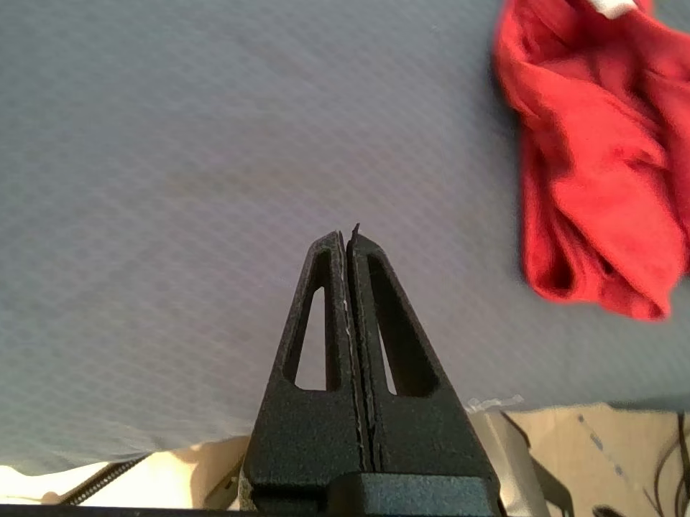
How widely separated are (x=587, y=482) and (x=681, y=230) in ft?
2.811

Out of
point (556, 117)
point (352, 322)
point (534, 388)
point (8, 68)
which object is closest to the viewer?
point (352, 322)

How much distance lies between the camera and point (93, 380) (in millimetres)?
202

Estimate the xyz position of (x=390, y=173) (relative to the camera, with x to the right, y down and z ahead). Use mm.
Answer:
(23, -44, 248)

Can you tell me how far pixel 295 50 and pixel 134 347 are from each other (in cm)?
16.3

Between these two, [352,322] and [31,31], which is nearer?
[352,322]

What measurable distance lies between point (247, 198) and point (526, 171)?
15.6 cm

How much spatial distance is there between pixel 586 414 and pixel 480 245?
861 mm

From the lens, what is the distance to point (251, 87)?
222 mm

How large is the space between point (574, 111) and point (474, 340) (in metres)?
0.131

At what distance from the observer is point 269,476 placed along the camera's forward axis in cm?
6.7

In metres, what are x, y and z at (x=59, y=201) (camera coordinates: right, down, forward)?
(-0.121, -0.024, 0.187)

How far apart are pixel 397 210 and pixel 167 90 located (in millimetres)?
126

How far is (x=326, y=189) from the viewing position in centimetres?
23.5

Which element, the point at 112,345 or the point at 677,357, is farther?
the point at 677,357

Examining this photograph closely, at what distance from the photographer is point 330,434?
7.5cm

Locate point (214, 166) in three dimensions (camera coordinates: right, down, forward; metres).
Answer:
(-0.060, -0.042, 0.213)

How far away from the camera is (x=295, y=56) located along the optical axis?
0.231 metres

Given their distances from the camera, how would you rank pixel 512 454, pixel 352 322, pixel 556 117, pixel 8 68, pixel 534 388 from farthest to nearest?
1. pixel 512 454
2. pixel 534 388
3. pixel 556 117
4. pixel 8 68
5. pixel 352 322

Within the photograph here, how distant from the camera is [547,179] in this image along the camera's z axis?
0.260m

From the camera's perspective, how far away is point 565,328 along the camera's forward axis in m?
0.298

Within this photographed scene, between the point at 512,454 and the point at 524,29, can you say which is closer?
the point at 524,29

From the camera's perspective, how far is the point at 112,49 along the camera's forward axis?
198 mm
